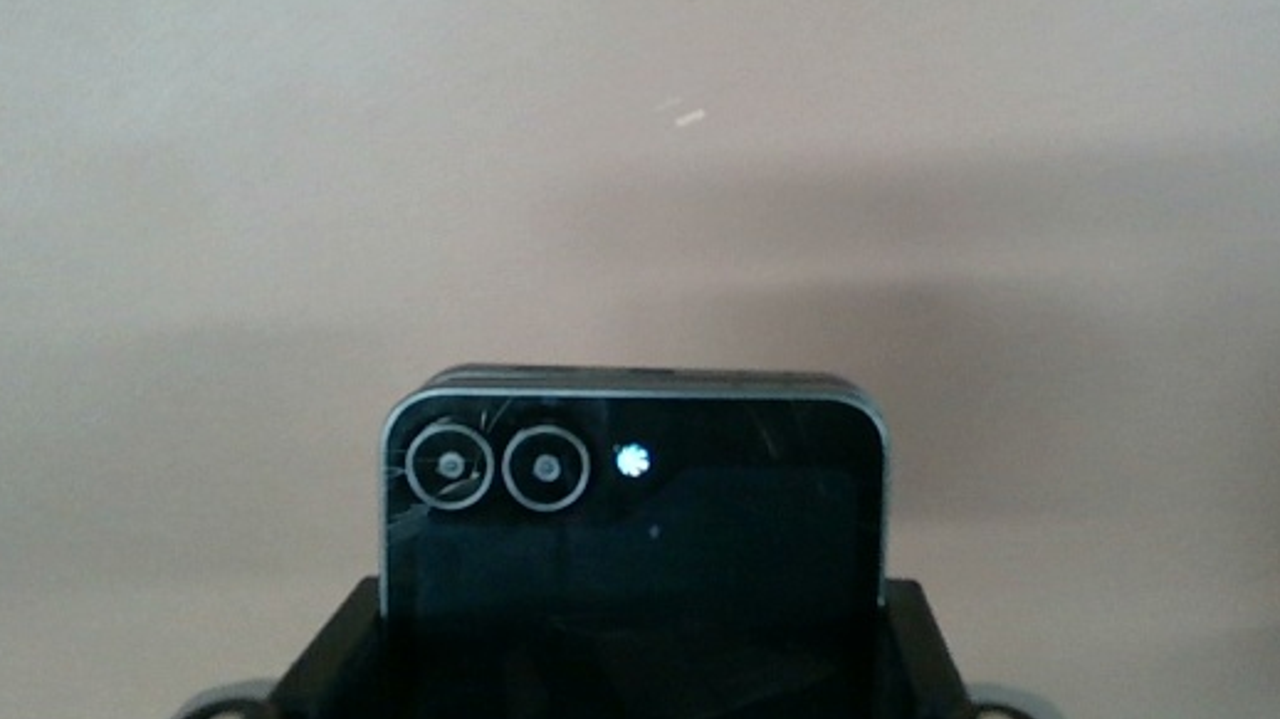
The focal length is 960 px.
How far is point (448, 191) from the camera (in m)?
0.325
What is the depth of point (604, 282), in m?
0.335
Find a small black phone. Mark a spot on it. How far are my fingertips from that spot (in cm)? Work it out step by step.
Where the fingertips would meet: at (647, 618), depth: about 16.4 cm
Small black phone: at (636, 562), depth: about 13.8 cm
Ahead = object depth - fingertip depth = 13.8 - 16.4 = -2.6 cm
Right of the fingertips: about 0.0 cm
Down from the fingertips: about -1.8 cm
Straight-line distance = sqrt(ahead^2 + right^2 + down^2) = sqrt((-2.6)^2 + 0.0^2 + (-1.8)^2) = 3.2 cm
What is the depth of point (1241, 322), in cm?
35.3
